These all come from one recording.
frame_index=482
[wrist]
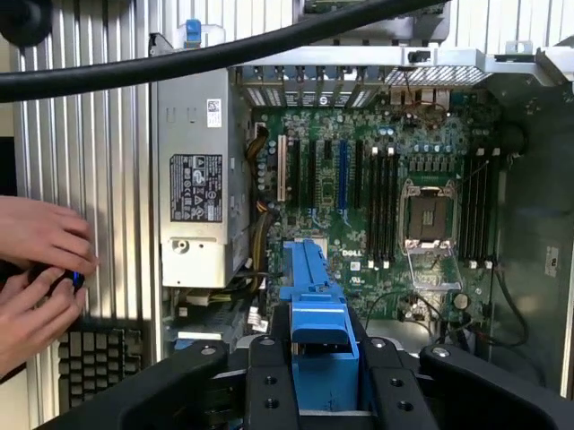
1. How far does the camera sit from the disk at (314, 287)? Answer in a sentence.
The disk at (314, 287) sits about 148 millimeters away.
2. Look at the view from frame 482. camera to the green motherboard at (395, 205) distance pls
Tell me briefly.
Roughly 474 millimeters.
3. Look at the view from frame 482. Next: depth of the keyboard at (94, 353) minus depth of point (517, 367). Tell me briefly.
Roughly 86 millimeters farther from the camera.
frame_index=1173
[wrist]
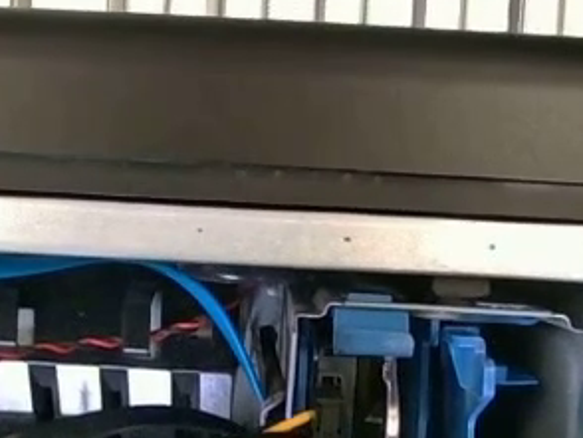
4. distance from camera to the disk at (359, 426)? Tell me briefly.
About 171 millimeters.
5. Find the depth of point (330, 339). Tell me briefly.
169 millimeters, roughly.
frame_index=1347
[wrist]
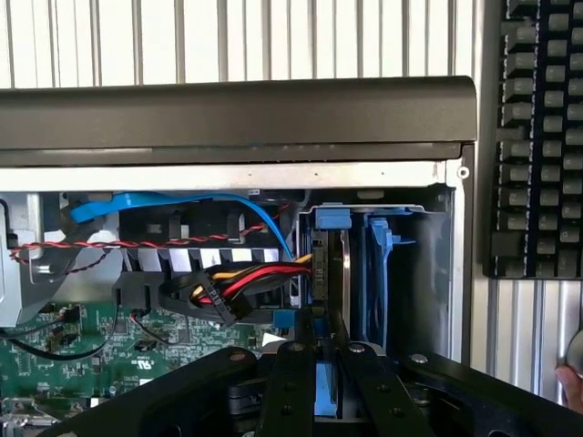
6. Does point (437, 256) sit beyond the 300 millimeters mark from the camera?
No
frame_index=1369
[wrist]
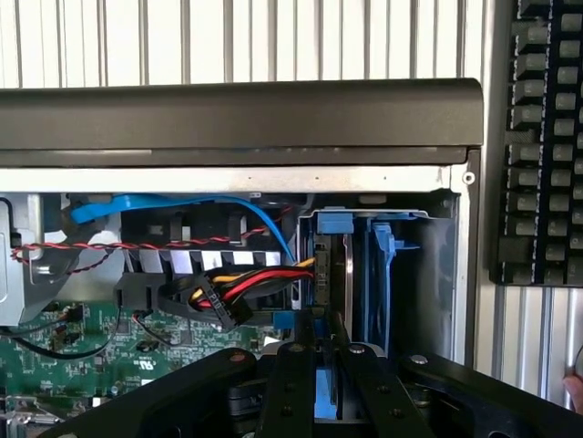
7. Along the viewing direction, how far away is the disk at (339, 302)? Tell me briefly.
Close to 174 millimeters.
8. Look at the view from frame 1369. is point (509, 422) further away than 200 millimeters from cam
No
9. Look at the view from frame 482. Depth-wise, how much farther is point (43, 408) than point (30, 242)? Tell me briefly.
Roughly 107 millimeters.
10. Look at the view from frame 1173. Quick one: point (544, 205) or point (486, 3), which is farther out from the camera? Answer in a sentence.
Point (486, 3) is farther.
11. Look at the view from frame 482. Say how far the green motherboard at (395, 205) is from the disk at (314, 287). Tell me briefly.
Just about 355 millimeters.
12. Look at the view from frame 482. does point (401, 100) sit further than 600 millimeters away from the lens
No
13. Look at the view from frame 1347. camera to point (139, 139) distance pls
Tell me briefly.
Roughly 156 millimeters from the viewpoint.
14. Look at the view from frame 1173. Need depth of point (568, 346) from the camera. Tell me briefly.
197 millimeters.
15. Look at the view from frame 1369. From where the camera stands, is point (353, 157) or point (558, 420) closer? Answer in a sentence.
I'd say point (558, 420).
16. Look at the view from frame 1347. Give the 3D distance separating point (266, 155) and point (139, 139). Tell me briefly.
approx 56 millimeters
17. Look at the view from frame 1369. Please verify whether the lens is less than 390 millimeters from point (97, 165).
Yes
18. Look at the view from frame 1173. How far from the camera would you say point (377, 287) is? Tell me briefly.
171 millimeters, roughly.
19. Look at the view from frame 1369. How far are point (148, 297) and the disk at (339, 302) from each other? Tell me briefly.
About 138 millimeters apart.
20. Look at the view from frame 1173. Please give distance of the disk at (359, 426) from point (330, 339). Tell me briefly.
21 millimeters
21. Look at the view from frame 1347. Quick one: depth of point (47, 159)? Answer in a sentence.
I'd say 160 millimeters.
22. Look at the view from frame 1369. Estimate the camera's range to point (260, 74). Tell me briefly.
Depth: 325 millimeters.
